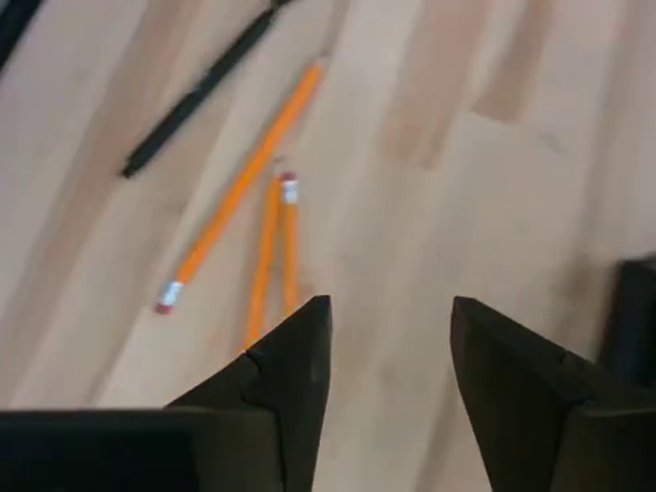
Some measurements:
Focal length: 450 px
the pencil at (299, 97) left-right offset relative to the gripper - left by 5 cm
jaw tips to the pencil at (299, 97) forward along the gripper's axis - 20 cm
